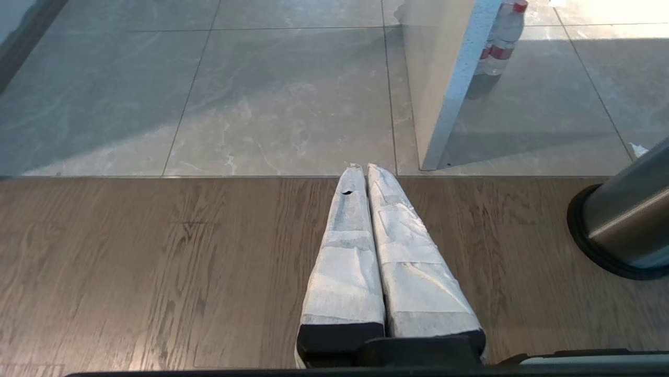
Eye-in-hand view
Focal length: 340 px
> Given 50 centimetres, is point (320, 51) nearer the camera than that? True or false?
False.
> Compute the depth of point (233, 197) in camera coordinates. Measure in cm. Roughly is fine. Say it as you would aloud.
Eighty-five centimetres.
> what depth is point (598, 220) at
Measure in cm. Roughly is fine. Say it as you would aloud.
Seventy-two centimetres.
